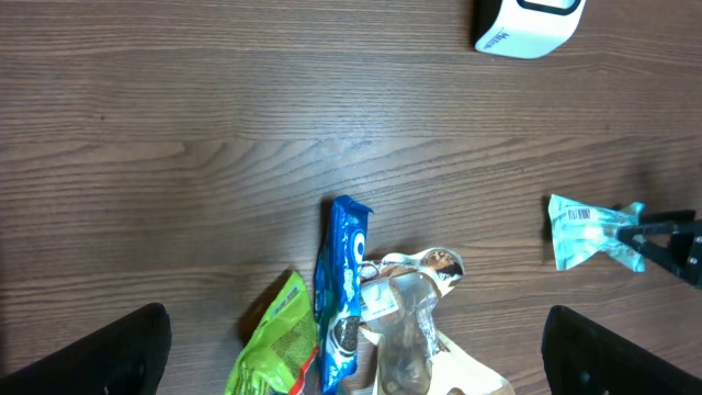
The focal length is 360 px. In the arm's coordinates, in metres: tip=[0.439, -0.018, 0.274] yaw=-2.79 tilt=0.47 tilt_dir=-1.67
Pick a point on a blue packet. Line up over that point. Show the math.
Blue packet: pixel (337, 280)
Spot straight below the gripper: (292, 220)
Error right in the picture ≈ 0.041 m
Error up in the picture ≈ -0.052 m
Picture right, in the arm's axes = (cos(yaw), sin(yaw)) = (cos(-2.79), sin(-2.79)) = (-0.939, -0.344)
Picture up, in the arm's axes = (-sin(yaw), cos(yaw)) = (0.344, -0.939)
Move = error right × picture right + error up × picture up = 0.041 × (-0.939, -0.344) + (-0.052) × (0.344, -0.939) = (-0.056, 0.035) m
Goal = tip + move = (0.439, -0.018) + (-0.056, 0.035) = (0.383, 0.017) m
Distance to move = √((-0.056)² + 0.035²) = 0.066 m
Already lined up (within 0.02 m)? 0.066 ≥ 0.02, so no
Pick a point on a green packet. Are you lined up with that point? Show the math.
Green packet: pixel (279, 352)
Spot straight below the gripper: (292, 220)
Error right in the picture ≈ -0.014 m
Error up in the picture ≈ -0.111 m
Picture right, in the arm's axes = (cos(yaw), sin(yaw)) = (cos(-2.79), sin(-2.79)) = (-0.939, -0.344)
Picture up, in the arm's axes = (-sin(yaw), cos(yaw)) = (0.344, -0.939)
Move = error right × picture right + error up × picture up = -0.014 × (-0.939, -0.344) + (-0.111) × (0.344, -0.939) = (-0.025, 0.109) m
Goal = tip + move = (0.439, -0.018) + (-0.025, 0.109) = (0.414, 0.091) m
Distance to move = √((-0.025)² + 0.109²) = 0.112 m
Lined up (within 0.02 m)? 0.112 ≥ 0.02, so no
